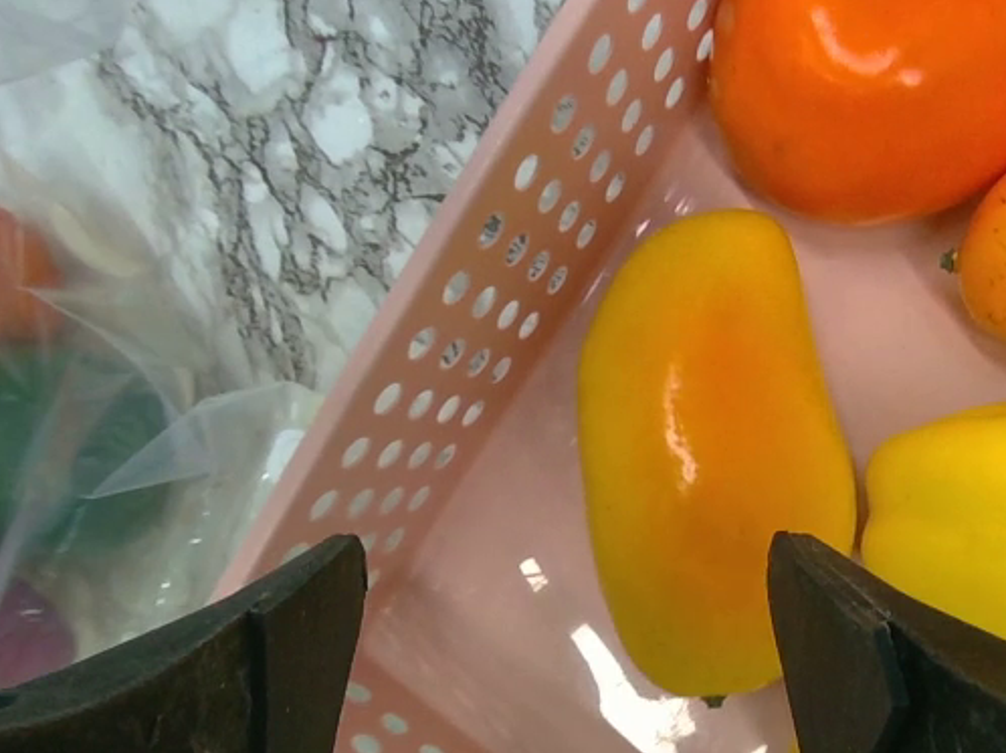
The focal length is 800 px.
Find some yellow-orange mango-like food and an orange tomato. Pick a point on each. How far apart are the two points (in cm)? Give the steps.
Yellow-orange mango-like food: pixel (712, 445), depth ≈ 18.1 cm
Orange tomato: pixel (877, 87), depth ≈ 17.2 cm
Difference across the image ≈ 8.5 cm
Depth difference = 18.1 - 17.2 = 0.9 cm
Total distance = √(difference across the image² + depth difference²) = √(8.5² + 0.9²) = 8.5 cm
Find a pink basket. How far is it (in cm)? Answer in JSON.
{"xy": [506, 747], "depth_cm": 24.9}
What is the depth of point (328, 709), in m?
0.13
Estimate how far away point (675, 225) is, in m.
0.20
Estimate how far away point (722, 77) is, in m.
0.20
